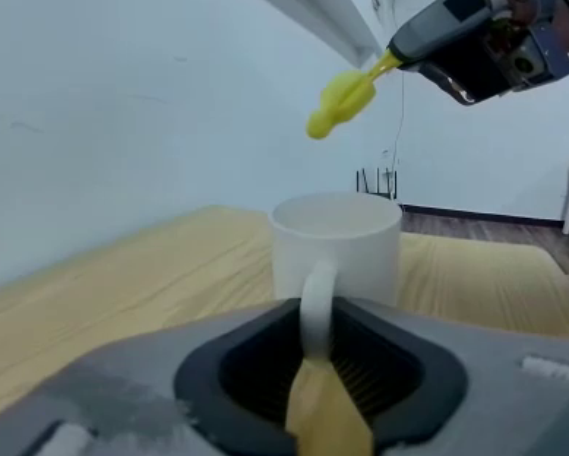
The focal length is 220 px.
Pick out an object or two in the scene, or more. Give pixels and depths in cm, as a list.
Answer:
- cup (337, 244): 10.6 cm

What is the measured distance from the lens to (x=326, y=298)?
105 millimetres

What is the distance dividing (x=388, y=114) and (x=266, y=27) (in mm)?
1606

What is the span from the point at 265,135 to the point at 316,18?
0.639m

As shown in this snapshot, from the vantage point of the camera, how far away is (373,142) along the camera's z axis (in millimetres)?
1603

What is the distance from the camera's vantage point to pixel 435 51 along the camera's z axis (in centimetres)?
9.8

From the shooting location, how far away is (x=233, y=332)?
79 millimetres

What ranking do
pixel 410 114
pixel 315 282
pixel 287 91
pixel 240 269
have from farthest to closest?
pixel 410 114 > pixel 287 91 > pixel 240 269 > pixel 315 282

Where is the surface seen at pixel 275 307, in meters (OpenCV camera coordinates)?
(-0.004, 0.038, 0.106)

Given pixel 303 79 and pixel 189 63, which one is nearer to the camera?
pixel 189 63

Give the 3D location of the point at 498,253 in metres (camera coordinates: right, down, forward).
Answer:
(0.254, 0.044, 0.200)

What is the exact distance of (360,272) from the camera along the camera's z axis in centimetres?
11.1

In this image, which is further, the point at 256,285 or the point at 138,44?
the point at 138,44

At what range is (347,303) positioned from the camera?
0.104 metres

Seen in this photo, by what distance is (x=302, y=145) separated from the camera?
79.0cm

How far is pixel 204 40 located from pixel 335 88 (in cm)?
45.6

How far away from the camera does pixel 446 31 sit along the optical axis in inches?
3.25

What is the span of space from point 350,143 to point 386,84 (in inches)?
37.92
